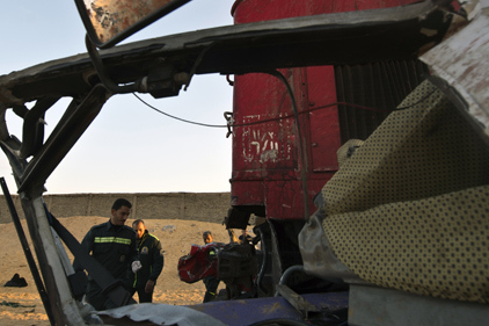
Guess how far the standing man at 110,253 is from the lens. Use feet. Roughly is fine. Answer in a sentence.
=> Looking through the camera, the standing man at 110,253 is about 14 ft away.
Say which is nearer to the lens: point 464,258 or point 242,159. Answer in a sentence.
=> Out of point 464,258 and point 242,159, closest to the camera is point 464,258.
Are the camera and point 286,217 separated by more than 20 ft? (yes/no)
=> no
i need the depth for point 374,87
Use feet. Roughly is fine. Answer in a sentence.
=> From the lens, point 374,87 is about 10 ft away.
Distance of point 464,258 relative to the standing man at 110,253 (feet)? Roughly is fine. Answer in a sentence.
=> The real-world distance between the standing man at 110,253 and point 464,258 is approximately 12 ft.
